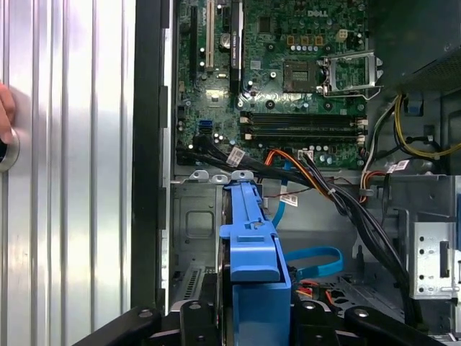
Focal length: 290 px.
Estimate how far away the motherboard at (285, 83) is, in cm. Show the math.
True size ~ 23.7 cm
Edges: (178, 81), (369, 85)
Size in the image = sqrt((369 - 178)**2 + (85 - 81)**2) = 191 px
Depth = focal length * true size / size in the image = 290 * 23.7 / 191 = 36.0 cm
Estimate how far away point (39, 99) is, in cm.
38.4
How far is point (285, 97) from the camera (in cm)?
36.8
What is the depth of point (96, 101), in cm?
38.5
